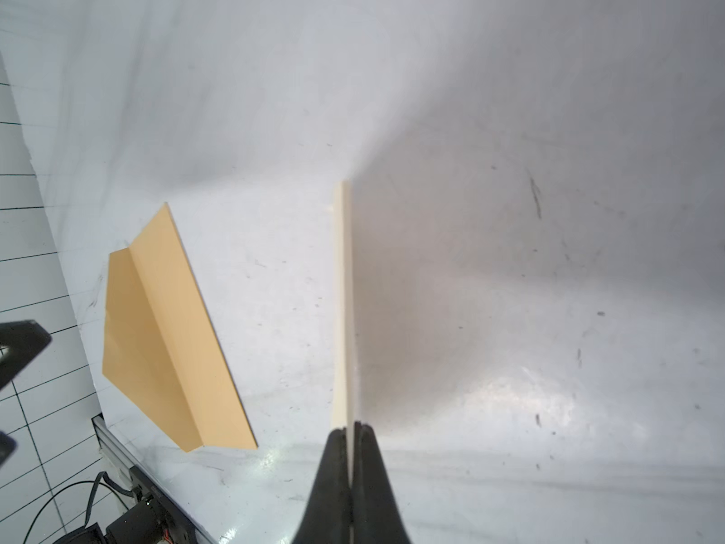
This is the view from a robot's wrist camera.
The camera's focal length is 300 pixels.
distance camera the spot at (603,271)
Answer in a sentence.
Its depth is about 103 mm.
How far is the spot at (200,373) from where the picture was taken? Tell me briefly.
291 mm, roughly.
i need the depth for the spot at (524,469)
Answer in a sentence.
The spot at (524,469) sits about 132 mm away.
